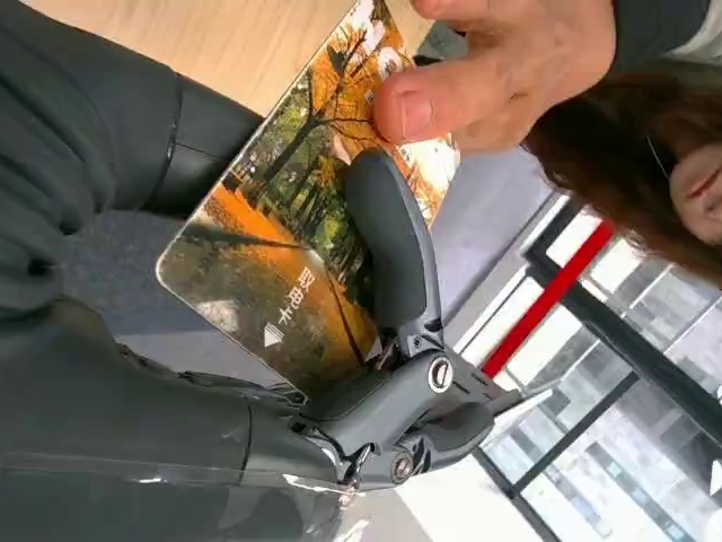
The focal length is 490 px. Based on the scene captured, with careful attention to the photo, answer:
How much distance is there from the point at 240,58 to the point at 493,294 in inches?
119.81

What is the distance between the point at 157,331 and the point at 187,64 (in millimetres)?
1632

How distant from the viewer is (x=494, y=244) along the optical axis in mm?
3062

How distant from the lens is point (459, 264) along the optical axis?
9.686 ft

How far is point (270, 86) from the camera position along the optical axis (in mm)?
507

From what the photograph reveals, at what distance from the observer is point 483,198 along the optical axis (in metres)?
2.55

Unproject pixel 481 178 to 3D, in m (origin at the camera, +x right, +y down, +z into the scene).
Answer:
(0.604, -0.459, 2.401)

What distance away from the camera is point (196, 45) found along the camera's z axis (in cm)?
43.7

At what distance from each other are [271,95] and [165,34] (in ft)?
0.40

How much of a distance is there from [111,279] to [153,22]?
4.518 feet

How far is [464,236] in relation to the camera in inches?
106.98

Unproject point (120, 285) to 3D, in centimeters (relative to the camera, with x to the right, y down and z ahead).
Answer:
(-77.5, 4.6, 164.4)

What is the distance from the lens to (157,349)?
1.98 m

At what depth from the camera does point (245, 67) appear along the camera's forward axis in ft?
1.56
